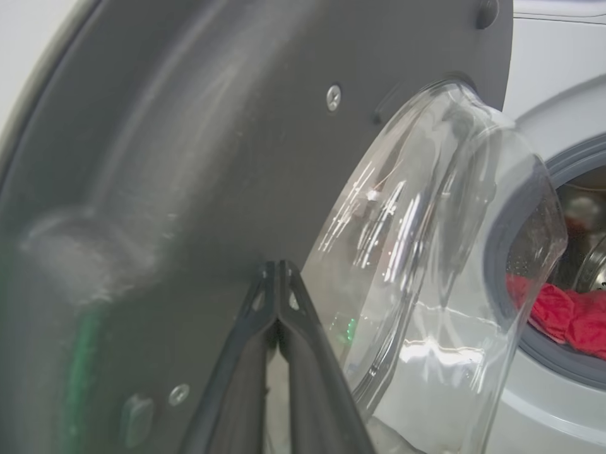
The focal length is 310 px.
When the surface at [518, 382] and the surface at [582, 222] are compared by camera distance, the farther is the surface at [582, 222].
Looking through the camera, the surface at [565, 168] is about thirty-eight centimetres away.
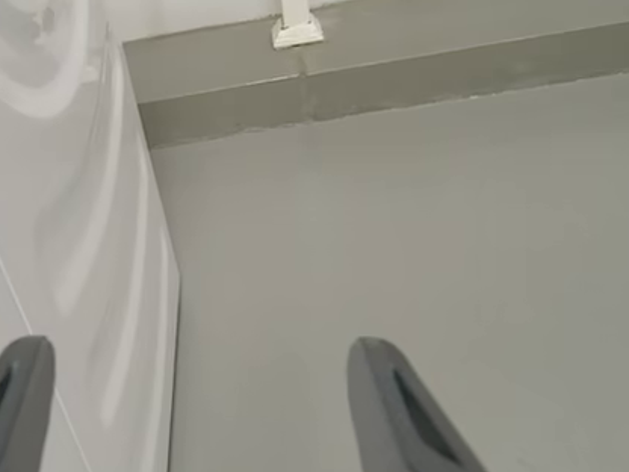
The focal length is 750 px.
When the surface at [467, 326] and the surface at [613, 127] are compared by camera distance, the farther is the surface at [613, 127].
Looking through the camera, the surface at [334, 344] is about sixty-eight centimetres away.
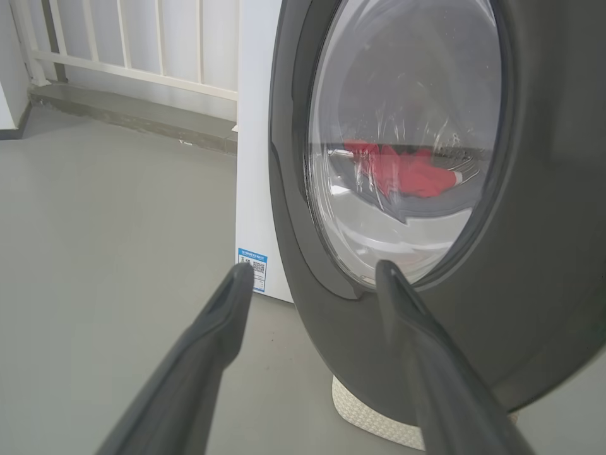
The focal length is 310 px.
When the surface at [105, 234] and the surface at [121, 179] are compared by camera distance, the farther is the surface at [121, 179].
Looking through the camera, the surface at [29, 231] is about seventy-nine centimetres away.
